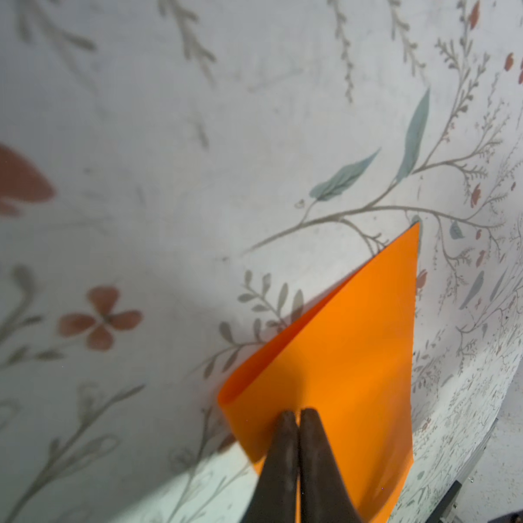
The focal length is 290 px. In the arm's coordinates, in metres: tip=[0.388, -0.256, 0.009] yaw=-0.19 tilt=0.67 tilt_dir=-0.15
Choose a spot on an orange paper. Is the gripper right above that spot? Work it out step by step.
Orange paper: at (334, 365)
Going straight down, the gripper lands at: (281, 406)
Gap right in the picture: about 0.023 m
Gap up in the picture: about 0.006 m
Picture right, in the arm's axes = (cos(yaw), sin(yaw)) = (cos(-0.19), sin(-0.19)) = (0.982, -0.189)
Picture up, in the arm's axes = (-sin(yaw), cos(yaw)) = (0.189, 0.982)
Move = gap right * picture right + gap up * picture up = 0.023 * (0.982, -0.189) + 0.006 * (0.189, 0.982) = (0.024, 0.002) m
Target = tip + move = (0.388, -0.256) + (0.024, 0.002) = (0.412, -0.254) m
Length of the move = sqrt(0.024^2 + 0.002^2) = 0.024 m
Lined up (within 0.02 m)? 0.024 >= 0.02, so no
